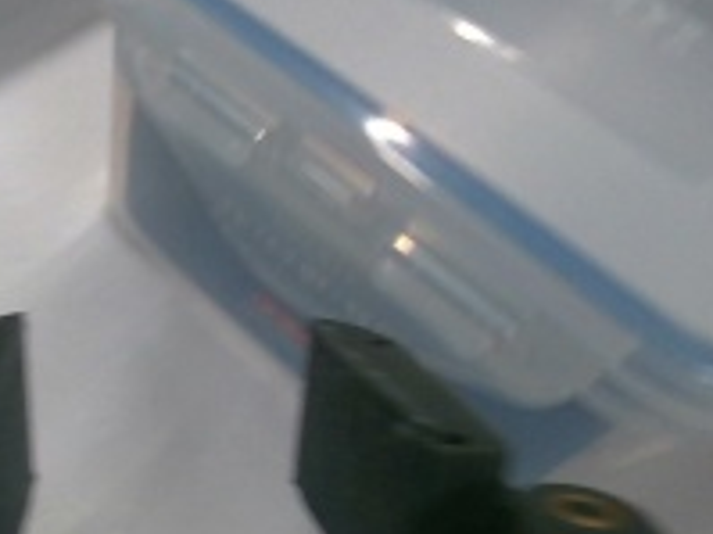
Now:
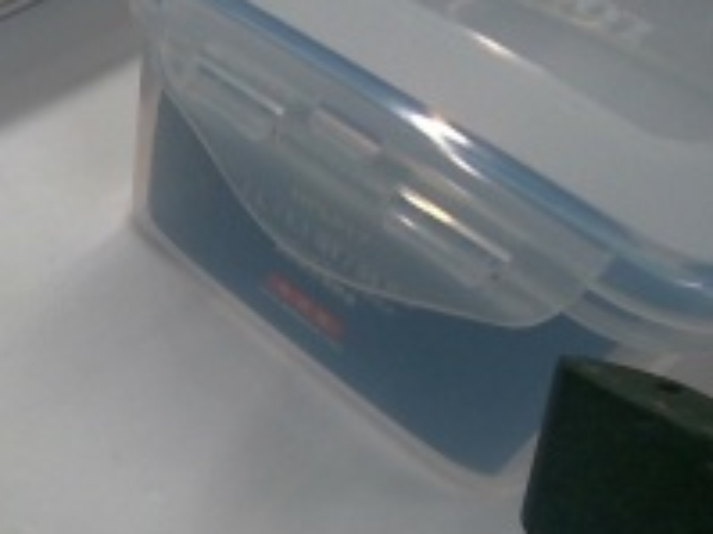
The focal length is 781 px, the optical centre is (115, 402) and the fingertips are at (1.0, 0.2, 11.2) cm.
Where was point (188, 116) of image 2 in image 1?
[162, 127]
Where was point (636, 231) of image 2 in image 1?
[659, 309]
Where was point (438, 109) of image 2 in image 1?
[440, 147]
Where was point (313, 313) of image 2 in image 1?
[300, 337]
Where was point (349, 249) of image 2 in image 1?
[336, 284]
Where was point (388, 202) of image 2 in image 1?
[380, 251]
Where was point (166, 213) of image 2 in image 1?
[144, 211]
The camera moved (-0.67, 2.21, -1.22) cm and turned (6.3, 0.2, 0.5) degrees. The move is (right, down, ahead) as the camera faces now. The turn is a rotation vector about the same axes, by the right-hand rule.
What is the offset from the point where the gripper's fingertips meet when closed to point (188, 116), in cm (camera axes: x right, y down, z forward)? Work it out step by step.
Match in image 1: (162, 127)
Lens distortion: small
Without the rotation = (162, 127) rotated by (-6.3, -0.2, -0.5) degrees = (156, 220)
Disparity in y = 220 - 116 = 104 px
Pixels from centre = 220 - 402 = -182 px
Depth = (focal length * move down - pixels from centre * move ahead) / disparity = (781 * 2.21 - (-182) * (-1.22)) / 104 = (1726.01 - 222.04) / 104 = 1503.97 / 104 = 14.5 cm
Right of the camera = (x - centre x) * depth / focal length = (188 - 115) * 14.5 / 781 = 1.4 cm
Down from the camera = (y - centre y) * depth / focal length = (116 - 402) * 14.5 / 781 = -5.3 cm
From the fingertips = (right, down, depth) - fingertips = (1.4, -5.3, 14.5) - (1.0, 0.2, 11.2) = (0.4, -5.5, 3.3) cm
If I closed now, would that point be between the fingertips? no
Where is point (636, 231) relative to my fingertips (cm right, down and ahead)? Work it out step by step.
Match in image 1: (659, 309)
Lens distortion: small
Without the rotation = (659, 309) rotated by (-6.3, -0.2, -0.5) degrees = (651, 391)
Disparity in y = 391 - 231 = 160 px
Pixels from centre = 391 - 402 = -11 px
Depth = (focal length * move down - pixels from centre * move ahead) / disparity = (781 * 2.21 - (-11) * (-1.22)) / 160 = (1726.01 - 13.42) / 160 = 1712.59 / 160 = 10.7 cm
Right of the camera = (x - centre x) * depth / focal length = (636 - 115) * 10.7 / 781 = 7.1 cm
Down from the camera = (y - centre y) * depth / focal length = (231 - 402) * 10.7 / 781 = -2.3 cm
From the fingertips = (right, down, depth) - fingertips = (7.1, -2.3, 10.7) - (1.0, 0.2, 11.2) = (6.1, -2.5, -0.5) cm
If I closed now, would that point be between the fingertips? no
